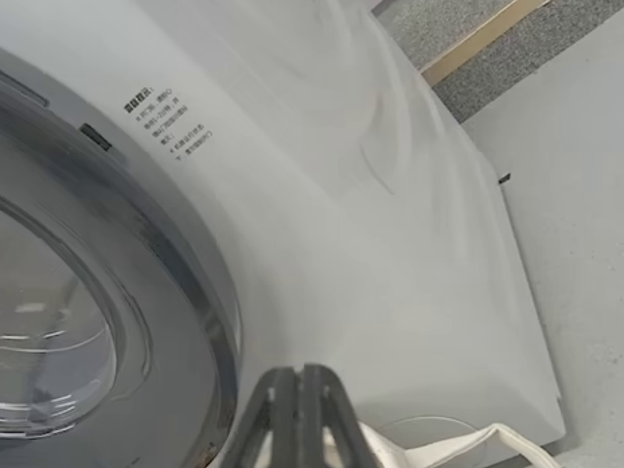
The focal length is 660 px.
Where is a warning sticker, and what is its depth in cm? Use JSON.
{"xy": [158, 108], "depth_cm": 38.3}
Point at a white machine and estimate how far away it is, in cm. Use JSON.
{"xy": [2, 162], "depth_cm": 37.3}
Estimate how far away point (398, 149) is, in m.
0.582
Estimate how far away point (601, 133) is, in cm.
82.2
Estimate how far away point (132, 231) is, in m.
0.389
